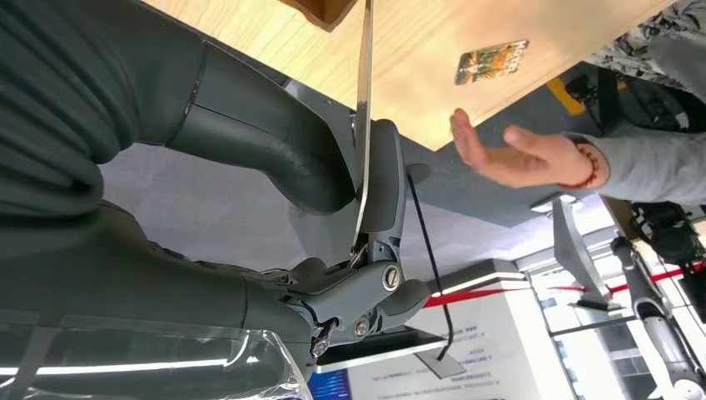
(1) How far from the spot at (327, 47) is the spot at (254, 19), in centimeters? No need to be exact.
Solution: 8 cm
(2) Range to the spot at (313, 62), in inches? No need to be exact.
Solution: 16 in
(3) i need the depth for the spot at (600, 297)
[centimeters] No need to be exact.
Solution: 323 cm
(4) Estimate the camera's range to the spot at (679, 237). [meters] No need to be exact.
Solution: 1.40 m
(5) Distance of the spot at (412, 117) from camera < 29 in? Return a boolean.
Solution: true
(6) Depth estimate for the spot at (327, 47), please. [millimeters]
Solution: 384 mm
